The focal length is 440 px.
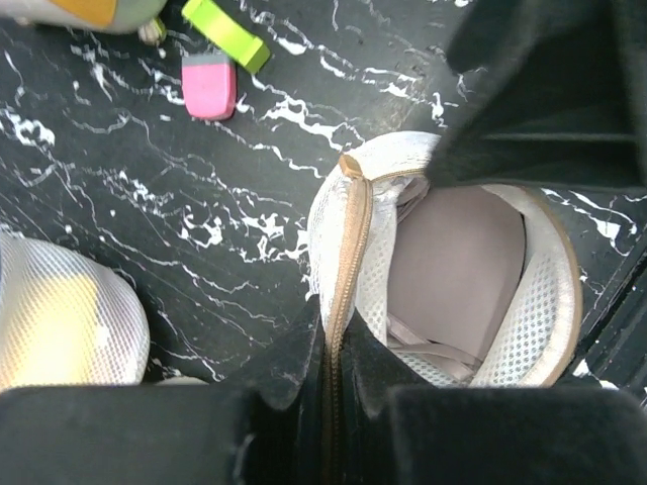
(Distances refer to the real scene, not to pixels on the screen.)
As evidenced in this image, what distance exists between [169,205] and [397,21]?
0.854 ft

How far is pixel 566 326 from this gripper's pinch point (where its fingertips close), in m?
0.152

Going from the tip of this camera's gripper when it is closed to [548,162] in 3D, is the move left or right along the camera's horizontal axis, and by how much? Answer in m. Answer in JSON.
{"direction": "right", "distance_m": 0.075}

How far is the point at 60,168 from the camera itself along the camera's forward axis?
1.388ft

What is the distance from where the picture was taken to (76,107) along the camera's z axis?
41.9 centimetres

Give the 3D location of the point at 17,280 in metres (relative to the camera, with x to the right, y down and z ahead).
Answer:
(-0.222, 0.028, 0.322)

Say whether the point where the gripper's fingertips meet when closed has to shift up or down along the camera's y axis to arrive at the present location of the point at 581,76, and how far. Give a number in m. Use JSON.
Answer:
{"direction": "up", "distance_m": 0.069}

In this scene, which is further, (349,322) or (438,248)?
(438,248)

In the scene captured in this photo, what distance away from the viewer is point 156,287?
413 millimetres

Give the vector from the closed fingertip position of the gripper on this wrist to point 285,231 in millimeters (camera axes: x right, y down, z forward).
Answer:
(-37, -30, 244)

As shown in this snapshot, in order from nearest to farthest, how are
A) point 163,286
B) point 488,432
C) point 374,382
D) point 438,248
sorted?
point 488,432
point 374,382
point 438,248
point 163,286

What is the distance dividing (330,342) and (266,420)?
0.062 m

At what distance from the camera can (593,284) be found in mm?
357

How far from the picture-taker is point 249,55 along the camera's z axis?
36.8 centimetres

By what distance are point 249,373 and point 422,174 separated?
0.114 m

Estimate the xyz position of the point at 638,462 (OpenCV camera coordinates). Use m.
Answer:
(0.022, 0.015, 0.029)

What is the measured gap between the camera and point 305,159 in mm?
389

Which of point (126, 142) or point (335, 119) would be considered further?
point (126, 142)

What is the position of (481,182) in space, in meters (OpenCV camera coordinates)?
(0.060, -0.023, 0.164)

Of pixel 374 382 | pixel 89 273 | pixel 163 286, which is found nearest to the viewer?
pixel 374 382

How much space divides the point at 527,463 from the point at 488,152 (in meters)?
0.141

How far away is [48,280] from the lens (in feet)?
1.133

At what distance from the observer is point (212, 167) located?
40.1cm

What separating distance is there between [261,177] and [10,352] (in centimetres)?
22.9

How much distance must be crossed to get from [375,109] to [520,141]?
245 mm

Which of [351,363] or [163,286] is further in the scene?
[163,286]

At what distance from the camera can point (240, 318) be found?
402 millimetres
